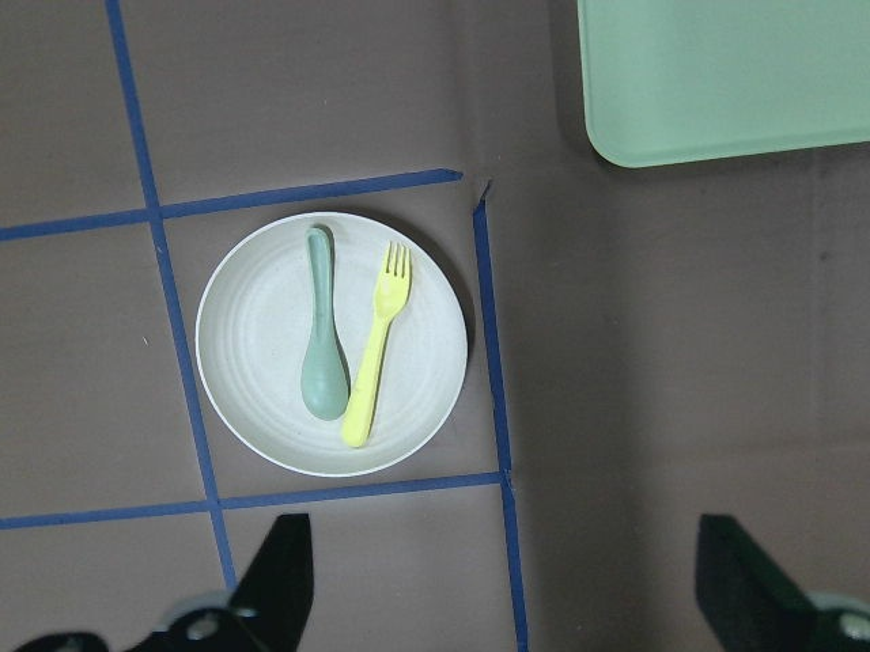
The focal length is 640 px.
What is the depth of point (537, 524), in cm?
52.4
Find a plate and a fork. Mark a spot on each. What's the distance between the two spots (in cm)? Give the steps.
Plate: pixel (254, 306), depth ~ 48.4 cm
Fork: pixel (394, 277), depth ~ 46.8 cm
Offset in the image plane ~ 11.0 cm
Depth offset = 48.4 - 46.8 = 1.6 cm
Distance = sqrt(offset in the image plane**2 + depth offset**2) = sqrt(11.0**2 + 1.6**2) = 11.1 cm
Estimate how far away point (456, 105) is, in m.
0.445
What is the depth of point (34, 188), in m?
0.468
